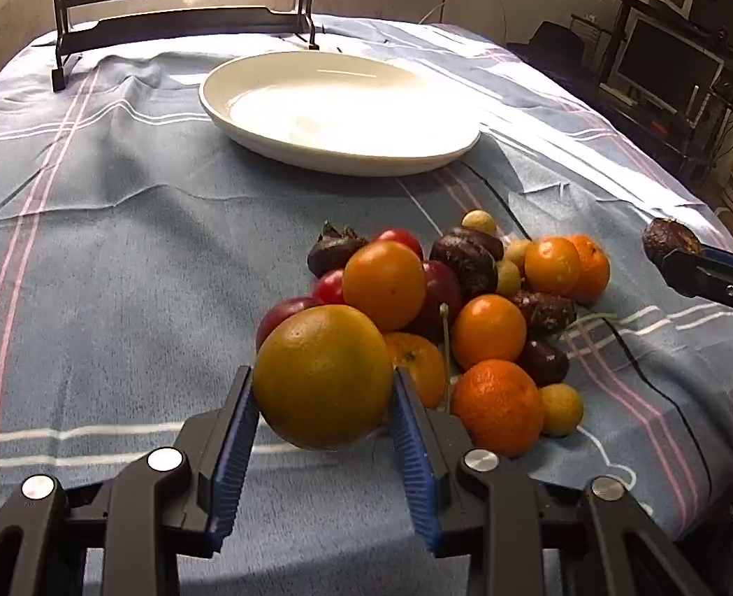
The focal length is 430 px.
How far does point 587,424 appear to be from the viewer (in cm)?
19.5

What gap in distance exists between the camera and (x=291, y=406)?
0.102m

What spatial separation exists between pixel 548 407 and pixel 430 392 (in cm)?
6.3

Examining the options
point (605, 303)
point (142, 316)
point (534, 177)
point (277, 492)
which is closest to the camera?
point (277, 492)

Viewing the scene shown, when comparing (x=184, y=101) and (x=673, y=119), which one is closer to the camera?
(x=184, y=101)

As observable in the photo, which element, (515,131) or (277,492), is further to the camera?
(515,131)

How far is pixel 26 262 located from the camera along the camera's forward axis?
202 mm

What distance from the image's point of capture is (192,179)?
0.281 m

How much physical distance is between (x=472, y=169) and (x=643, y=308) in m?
0.186

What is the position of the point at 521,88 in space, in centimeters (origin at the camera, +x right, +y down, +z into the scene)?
(25.6, -32.7, 59.8)

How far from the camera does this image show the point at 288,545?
0.431 feet

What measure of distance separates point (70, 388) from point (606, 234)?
39.9 centimetres

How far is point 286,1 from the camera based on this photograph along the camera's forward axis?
1.051 m

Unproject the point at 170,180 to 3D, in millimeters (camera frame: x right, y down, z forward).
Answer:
(-134, -80, 265)

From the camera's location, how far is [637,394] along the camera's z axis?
0.214 meters

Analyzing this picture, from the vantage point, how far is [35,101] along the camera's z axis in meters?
0.338

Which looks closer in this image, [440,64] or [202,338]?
[202,338]

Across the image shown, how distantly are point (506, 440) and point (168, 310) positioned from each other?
173mm

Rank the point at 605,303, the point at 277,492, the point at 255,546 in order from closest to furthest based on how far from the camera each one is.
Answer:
1. the point at 255,546
2. the point at 277,492
3. the point at 605,303

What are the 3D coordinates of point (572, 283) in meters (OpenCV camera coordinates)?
(0.120, -0.007, 0.230)

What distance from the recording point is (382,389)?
0.112m

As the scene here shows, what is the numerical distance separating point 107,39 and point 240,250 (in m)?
0.448

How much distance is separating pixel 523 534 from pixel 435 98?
442mm
